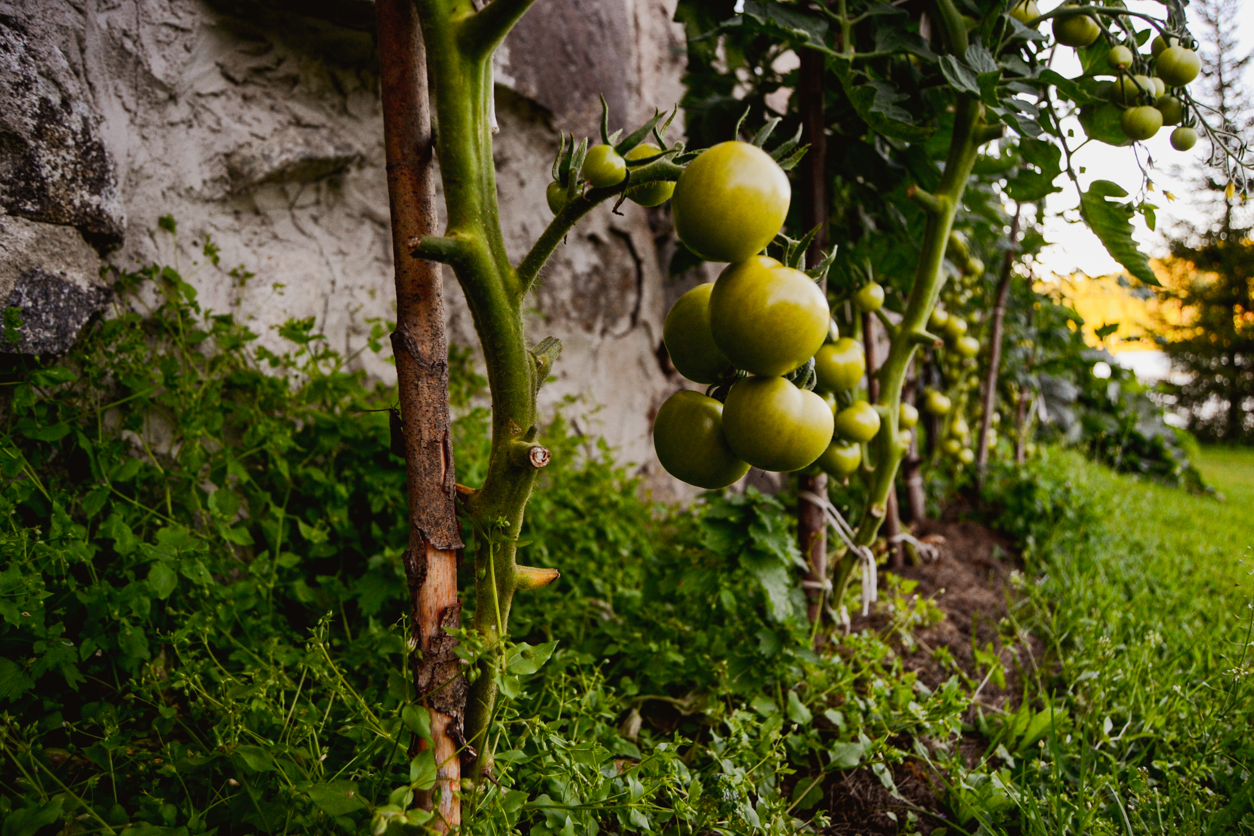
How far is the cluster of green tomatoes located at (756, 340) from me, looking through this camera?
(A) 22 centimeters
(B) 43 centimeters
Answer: (B) 43 centimeters
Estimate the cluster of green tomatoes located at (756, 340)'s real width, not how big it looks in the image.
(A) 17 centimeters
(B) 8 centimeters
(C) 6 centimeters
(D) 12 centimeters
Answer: (D) 12 centimeters
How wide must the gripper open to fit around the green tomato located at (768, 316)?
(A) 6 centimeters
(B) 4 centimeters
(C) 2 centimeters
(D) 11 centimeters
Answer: (A) 6 centimeters
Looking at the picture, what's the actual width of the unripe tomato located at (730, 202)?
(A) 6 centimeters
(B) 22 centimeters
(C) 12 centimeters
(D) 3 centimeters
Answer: (A) 6 centimeters
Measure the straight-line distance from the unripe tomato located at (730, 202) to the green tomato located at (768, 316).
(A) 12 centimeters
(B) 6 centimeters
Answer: (B) 6 centimeters
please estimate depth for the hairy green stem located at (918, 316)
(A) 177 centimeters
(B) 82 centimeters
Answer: (B) 82 centimeters
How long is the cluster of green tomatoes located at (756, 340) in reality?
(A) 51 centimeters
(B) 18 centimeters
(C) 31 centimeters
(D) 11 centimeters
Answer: (B) 18 centimeters
